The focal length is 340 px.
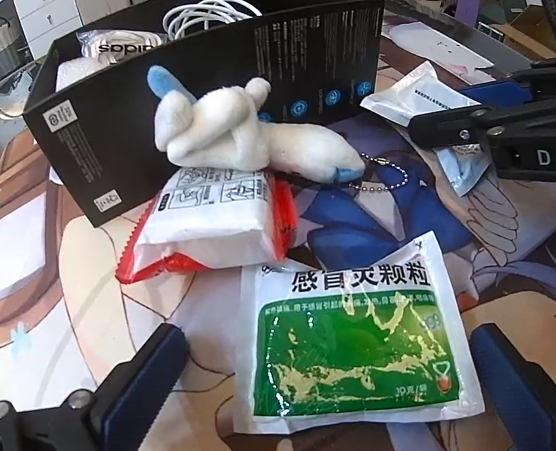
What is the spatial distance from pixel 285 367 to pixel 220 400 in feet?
0.091

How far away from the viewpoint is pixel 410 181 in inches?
6.29

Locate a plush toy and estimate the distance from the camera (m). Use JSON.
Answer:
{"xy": [232, 127], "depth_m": 0.120}

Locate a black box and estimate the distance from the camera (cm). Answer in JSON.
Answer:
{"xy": [199, 83], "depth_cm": 13.4}

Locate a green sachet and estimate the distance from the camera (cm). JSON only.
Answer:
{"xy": [352, 341], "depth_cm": 10.1}

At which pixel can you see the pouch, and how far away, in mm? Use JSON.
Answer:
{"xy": [417, 97], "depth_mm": 173}

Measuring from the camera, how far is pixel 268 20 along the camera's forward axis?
12.7 centimetres

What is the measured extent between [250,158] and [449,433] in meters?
0.125

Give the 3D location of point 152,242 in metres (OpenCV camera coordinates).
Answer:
(-0.045, 0.006, 0.114)

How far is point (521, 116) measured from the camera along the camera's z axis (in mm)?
101

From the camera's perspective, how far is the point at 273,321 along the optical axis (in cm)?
11.4

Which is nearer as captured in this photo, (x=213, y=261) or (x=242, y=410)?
(x=242, y=410)

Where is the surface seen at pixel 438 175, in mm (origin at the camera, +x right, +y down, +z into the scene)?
(83, -27, 161)

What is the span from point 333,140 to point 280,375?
0.321 ft

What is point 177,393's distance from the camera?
0.109 meters

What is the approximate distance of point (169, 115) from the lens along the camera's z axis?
0.368 ft

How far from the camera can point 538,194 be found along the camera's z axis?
0.483 ft

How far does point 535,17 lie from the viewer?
0.836 metres

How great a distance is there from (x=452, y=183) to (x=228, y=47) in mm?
124

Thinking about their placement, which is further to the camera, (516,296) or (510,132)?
(516,296)

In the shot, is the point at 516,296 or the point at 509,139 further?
the point at 516,296
